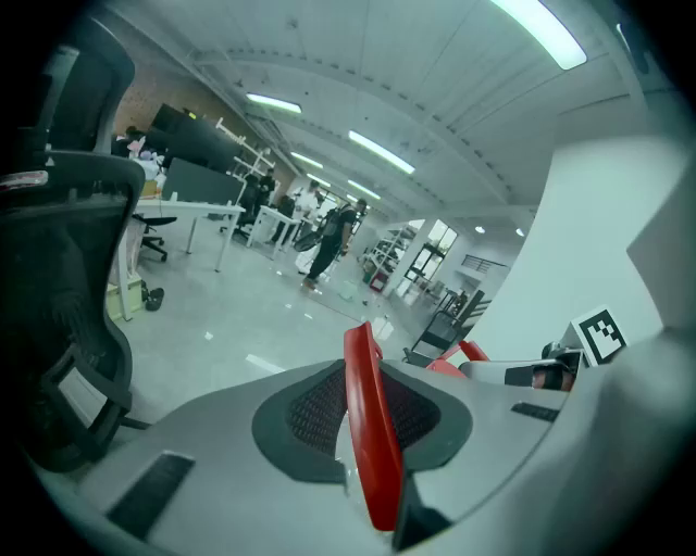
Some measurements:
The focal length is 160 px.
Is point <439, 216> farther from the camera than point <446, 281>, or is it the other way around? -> point <446, 281>
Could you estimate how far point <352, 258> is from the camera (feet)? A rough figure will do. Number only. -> 20
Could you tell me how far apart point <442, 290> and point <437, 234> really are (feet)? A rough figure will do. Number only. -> 8
